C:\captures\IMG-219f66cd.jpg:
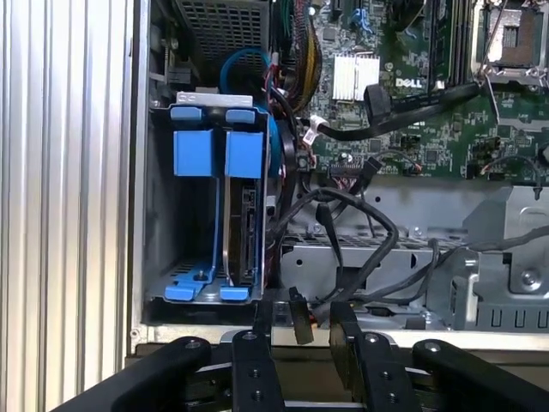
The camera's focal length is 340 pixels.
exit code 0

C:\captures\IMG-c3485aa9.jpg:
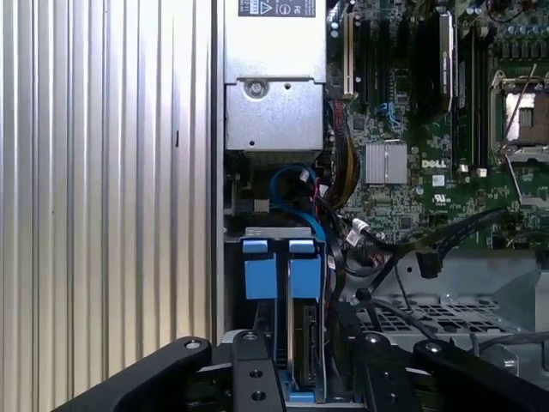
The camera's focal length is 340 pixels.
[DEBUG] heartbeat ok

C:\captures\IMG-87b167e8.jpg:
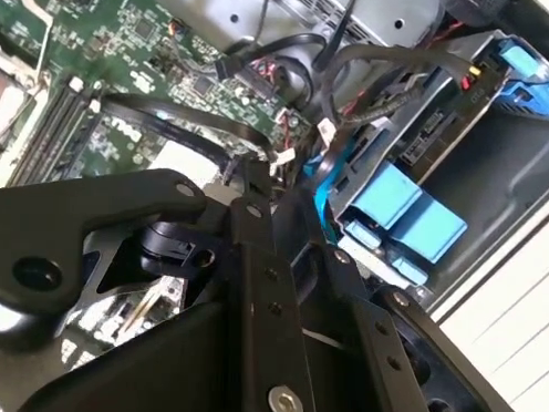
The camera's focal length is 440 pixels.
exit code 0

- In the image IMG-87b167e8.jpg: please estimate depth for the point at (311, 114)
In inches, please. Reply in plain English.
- I'd estimate 13.5 inches.
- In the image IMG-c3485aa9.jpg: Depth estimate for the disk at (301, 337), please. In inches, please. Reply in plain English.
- Estimated at 9.2 inches.
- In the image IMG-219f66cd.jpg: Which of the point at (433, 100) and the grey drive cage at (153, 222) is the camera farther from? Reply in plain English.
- The farther one is the point at (433, 100).
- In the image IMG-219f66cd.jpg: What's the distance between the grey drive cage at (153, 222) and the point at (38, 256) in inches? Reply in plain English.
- It's about 8.3 inches.
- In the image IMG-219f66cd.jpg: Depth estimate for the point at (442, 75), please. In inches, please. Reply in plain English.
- Looks like 12.3 inches.
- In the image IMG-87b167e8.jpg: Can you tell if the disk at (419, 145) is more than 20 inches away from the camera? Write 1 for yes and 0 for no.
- 0
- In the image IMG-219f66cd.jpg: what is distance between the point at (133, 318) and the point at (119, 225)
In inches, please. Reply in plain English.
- ~7.4 inches
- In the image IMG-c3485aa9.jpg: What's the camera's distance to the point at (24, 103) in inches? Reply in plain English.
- About 14.9 inches.
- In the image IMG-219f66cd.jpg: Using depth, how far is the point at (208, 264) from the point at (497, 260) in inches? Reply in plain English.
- It comes to 9.1 inches.
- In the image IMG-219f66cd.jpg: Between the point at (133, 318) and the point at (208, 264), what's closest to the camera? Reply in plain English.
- The point at (133, 318), by the look of it.
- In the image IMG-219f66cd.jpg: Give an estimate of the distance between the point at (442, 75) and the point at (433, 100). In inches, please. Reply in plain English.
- About 0.9 inches.
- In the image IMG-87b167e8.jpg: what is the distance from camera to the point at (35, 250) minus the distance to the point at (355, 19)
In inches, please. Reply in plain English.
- My estimate is -7.0 inches.
